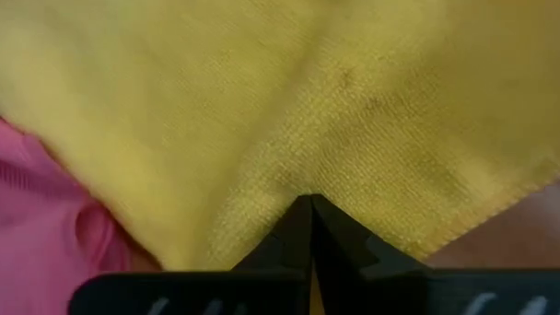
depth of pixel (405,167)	0.101 m
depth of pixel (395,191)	0.101 m
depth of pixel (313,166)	0.107 m
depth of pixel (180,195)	0.126 m
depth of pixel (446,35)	0.098 m
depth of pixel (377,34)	0.100 m
